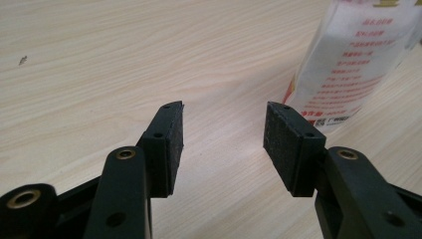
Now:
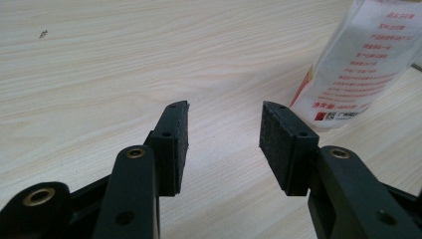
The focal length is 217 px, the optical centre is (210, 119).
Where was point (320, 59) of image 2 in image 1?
[301, 69]
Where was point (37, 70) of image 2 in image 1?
[17, 99]
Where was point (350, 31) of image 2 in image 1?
[327, 41]
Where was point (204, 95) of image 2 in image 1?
[190, 109]
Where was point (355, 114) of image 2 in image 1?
[346, 117]
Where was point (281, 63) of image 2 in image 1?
[268, 67]
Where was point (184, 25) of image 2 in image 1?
[167, 36]
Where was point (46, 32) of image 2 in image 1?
[25, 58]
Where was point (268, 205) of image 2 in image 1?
[260, 224]
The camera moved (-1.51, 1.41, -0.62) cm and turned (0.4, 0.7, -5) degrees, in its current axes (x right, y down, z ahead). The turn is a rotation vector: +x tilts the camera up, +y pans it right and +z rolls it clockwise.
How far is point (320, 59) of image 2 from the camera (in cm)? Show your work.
Same point in image 1: (301, 69)
Lens distortion: small
With the camera's turn undone = (301, 69) rotated by (-0.4, -0.7, 5) degrees = (302, 79)
Disparity in y = 79 - 59 = 20 px
Pixels from centre = 79 - 119 = -40 px
Depth = (focal length × move down - pixels from centre × move ahead) / disparity = (217 × 1.41 - (-40) × (-0.62)) / 20 = (305.97 - 24.8) / 20 = 281.17 / 20 = 14.1 cm
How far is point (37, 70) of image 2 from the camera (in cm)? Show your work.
Same point in image 1: (17, 99)
Lens distortion: small
With the camera's turn undone = (17, 99) rotated by (-0.4, -0.7, 5) degrees = (15, 83)
Disparity in x = 15 - 37 = -22 px
Pixels from centre = 15 - 210 = -195 px
Depth = (focal length × move right - pixels from centre × move ahead) / disparity = (217 × (-1.51) - (-195) × (-0.62)) / (-22) = (-327.67 - 120.9) / (-22) = -448.57 / (-22) = 20.4 cm
